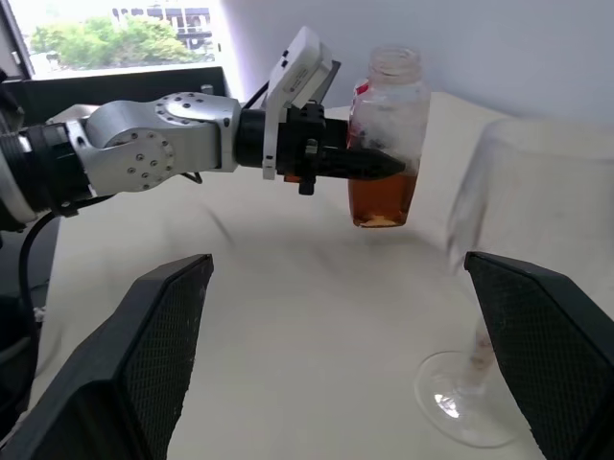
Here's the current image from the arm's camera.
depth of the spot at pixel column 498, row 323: 8.7 cm
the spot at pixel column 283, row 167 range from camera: 32.9 cm
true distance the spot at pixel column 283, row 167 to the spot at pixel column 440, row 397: 21.4 cm
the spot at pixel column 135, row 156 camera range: 29.6 cm
